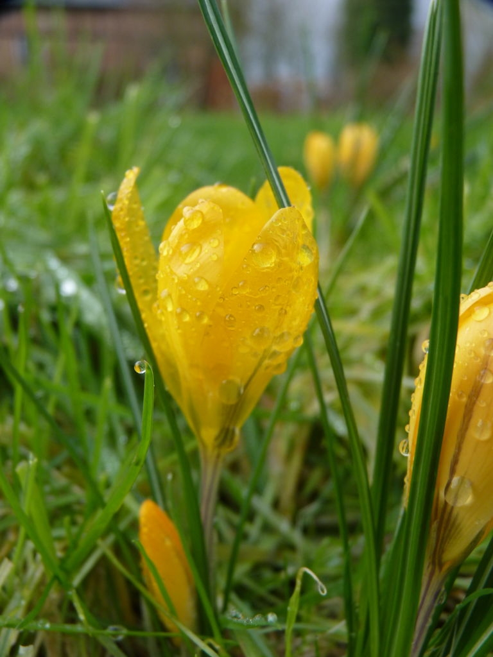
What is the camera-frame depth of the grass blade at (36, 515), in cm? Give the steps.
Edges: (30, 453), (53, 563)
Physical span across the line of sight ≈ 2.3 cm
Span in pixels = √((53 - 30)² + (563 - 453)²) = 112 px
Focal length ≈ 700 px
Distance from the camera = focal length × physical span / span in pixels = 700 × 2.3 / 112 = 14.4 cm
